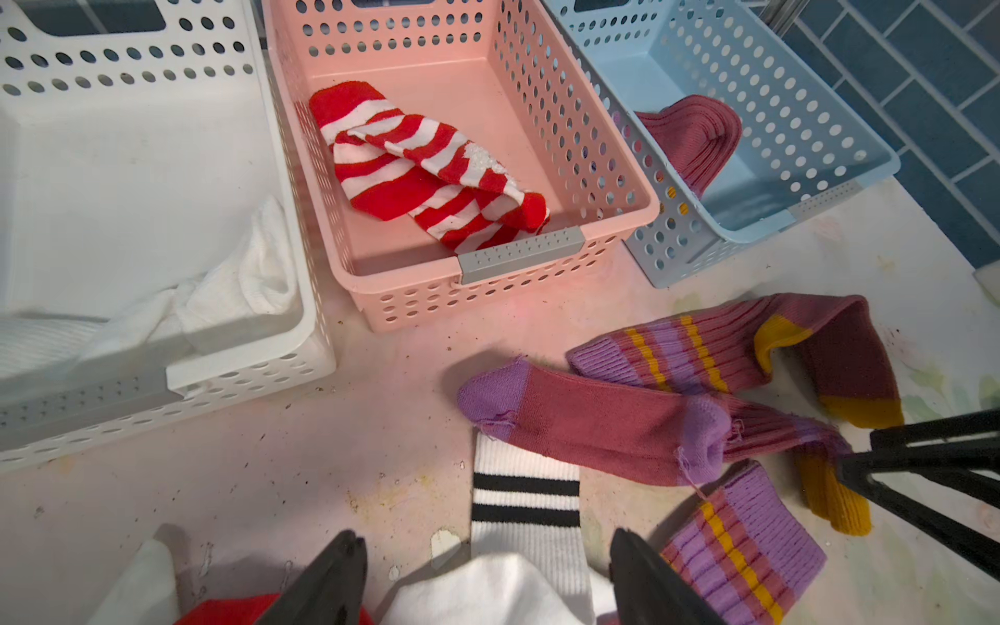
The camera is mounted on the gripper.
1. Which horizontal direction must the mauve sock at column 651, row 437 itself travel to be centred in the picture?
left
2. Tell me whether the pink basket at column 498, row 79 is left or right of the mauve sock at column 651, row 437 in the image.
left
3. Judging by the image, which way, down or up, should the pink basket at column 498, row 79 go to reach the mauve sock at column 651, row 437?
down
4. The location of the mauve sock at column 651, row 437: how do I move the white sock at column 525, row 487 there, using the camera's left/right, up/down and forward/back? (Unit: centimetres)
right: 8.5, up: 3.0, forward: 0.4
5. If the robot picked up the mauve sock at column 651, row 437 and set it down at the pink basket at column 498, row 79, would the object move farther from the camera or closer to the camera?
farther
